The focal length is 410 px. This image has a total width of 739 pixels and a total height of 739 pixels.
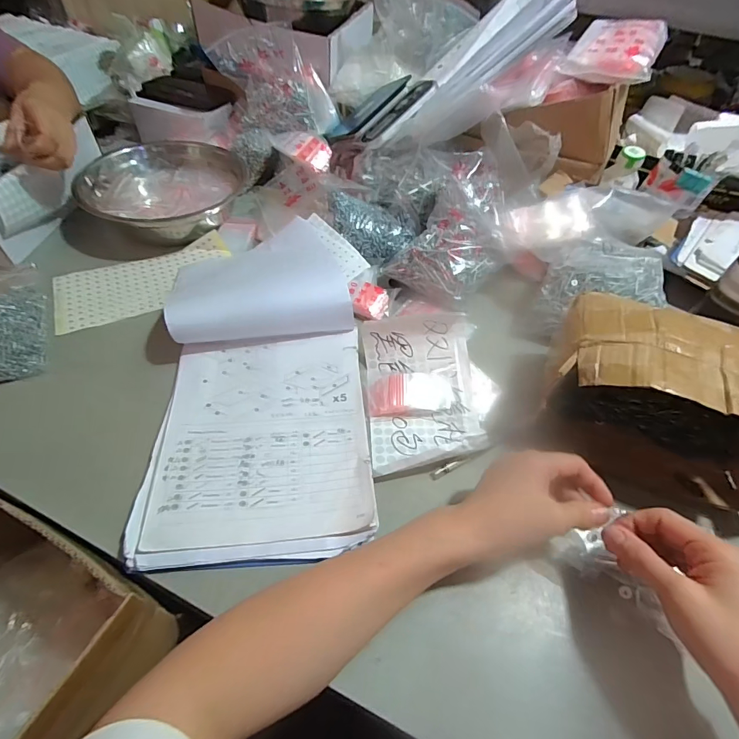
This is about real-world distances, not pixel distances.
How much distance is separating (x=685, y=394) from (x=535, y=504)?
16.3cm

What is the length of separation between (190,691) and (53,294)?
51.2 cm

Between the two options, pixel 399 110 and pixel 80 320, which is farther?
pixel 399 110

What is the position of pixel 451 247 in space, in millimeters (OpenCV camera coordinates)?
(111, -166, 558)

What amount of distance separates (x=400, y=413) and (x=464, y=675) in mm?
243

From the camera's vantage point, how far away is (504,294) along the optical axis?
0.623m

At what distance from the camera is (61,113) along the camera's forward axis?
54.7 centimetres

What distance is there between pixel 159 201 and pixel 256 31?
1.056 ft

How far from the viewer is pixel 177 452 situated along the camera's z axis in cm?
41.2

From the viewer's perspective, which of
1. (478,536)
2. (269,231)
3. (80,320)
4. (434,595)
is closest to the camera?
(478,536)

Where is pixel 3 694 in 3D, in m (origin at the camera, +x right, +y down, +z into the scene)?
(-0.349, 0.310, 0.393)

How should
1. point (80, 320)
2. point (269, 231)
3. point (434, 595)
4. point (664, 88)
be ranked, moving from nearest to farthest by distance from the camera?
point (434, 595), point (80, 320), point (269, 231), point (664, 88)

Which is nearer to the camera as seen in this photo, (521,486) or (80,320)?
(521,486)

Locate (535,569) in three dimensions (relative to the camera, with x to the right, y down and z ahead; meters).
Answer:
(0.152, 0.183, 0.376)

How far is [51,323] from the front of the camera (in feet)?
1.696

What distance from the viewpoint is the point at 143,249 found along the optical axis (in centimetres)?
62.4

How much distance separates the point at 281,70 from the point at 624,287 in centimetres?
62.8

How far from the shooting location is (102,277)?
0.577m

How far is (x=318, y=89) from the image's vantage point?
0.707 m

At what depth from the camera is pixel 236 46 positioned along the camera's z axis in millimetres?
668

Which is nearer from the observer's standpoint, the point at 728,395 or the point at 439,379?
the point at 728,395

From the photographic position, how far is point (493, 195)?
24.11 inches

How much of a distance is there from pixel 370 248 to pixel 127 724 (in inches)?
21.70
